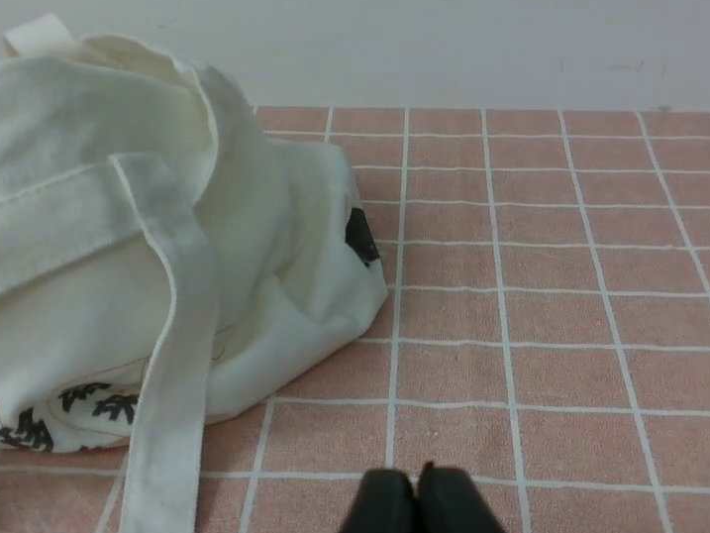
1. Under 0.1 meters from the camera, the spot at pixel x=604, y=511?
no
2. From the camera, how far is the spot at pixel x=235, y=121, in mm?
roughly 342 millimeters
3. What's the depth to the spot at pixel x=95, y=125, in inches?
roughly 11.3 inches
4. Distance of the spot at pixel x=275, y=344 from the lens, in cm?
roughly 31.9 centimeters
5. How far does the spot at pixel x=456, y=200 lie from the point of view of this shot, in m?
roughly 0.455 meters
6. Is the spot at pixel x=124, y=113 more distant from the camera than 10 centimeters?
yes
